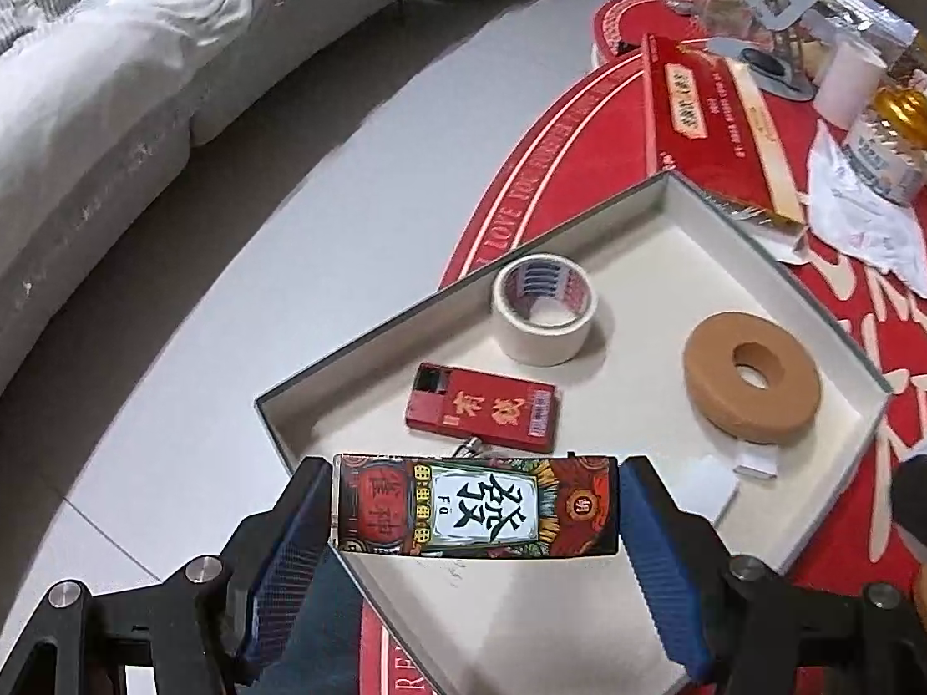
Measured from the camera, the farther of the shallow white tray at (549, 657) and the white roll at (544, 303) is the white roll.
Judging from the image, the red box at (452, 401) is about 0.069 meters long.
The depth of the red box at (452, 401) is 0.241 meters.
